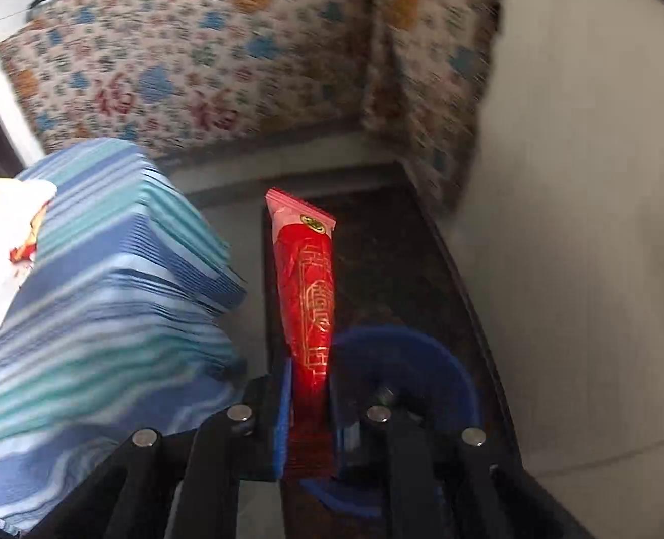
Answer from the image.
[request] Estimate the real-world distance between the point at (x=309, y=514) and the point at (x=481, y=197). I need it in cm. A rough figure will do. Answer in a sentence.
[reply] Taking depth into account, the point at (x=309, y=514) and the point at (x=481, y=197) are 66 cm apart.
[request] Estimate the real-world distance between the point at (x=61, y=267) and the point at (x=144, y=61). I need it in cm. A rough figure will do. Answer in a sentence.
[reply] Taking depth into account, the point at (x=61, y=267) and the point at (x=144, y=61) are 55 cm apart.
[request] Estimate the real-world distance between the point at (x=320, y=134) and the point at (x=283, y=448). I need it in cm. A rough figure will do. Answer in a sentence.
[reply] Taking depth into account, the point at (x=320, y=134) and the point at (x=283, y=448) are 81 cm apart.
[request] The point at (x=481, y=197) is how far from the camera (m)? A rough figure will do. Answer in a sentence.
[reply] The range from the camera to the point at (x=481, y=197) is 0.50 m.
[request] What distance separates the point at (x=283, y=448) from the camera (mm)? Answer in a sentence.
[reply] The distance from the camera to the point at (x=283, y=448) is 65 mm.
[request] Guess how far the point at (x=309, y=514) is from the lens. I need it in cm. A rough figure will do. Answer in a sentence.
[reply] The point at (x=309, y=514) sits 45 cm from the camera.
